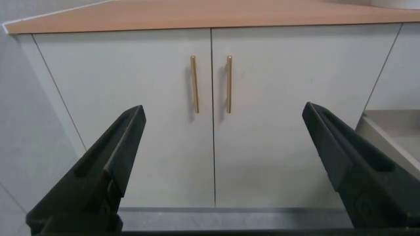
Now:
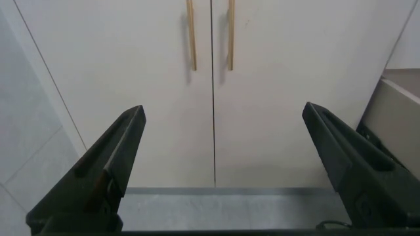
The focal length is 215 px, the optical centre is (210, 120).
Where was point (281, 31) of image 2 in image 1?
[273, 80]
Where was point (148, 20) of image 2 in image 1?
[156, 71]
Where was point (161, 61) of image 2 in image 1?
[167, 103]
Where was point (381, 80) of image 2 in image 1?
[362, 117]
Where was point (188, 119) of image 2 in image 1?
[191, 150]
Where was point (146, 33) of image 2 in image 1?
[154, 81]
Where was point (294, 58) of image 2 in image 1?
[285, 100]
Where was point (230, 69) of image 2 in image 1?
[228, 112]
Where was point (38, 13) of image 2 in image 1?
[60, 65]
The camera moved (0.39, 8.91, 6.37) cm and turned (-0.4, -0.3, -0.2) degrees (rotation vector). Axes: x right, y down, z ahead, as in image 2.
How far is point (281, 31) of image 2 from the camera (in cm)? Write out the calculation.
Same point in image 1: (273, 80)
Lens distortion: small
Corrected for the turn = (273, 80) rotated by (0.4, 0.3, 0.2) degrees = (274, 79)
Disparity in y = 79 - 31 = 48 px
Pixels from centre = 79 - 120 = -41 px
Depth = (focal length × move down - pixels from centre × move ahead) / disparity = (215 × 8.91 - (-41) × 6.37) / 48 = (1915.65 - (-261.17)) / 48 = 2176.82 / 48 = 45.4 cm
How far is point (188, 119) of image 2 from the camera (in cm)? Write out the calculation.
Same point in image 1: (191, 150)
Lens distortion: small
Corrected for the turn = (191, 150) rotated by (0.4, 0.3, 0.2) degrees = (192, 148)
Disparity in y = 148 - 119 = 29 px
Pixels from centre = 148 - 120 = 28 px
Depth = (focal length × move down - pixels from centre × move ahead) / disparity = (215 × 8.91 - 28 × 6.37) / 29 = (1915.65 - 178.36) / 29 = 1737.29 / 29 = 59.9 cm
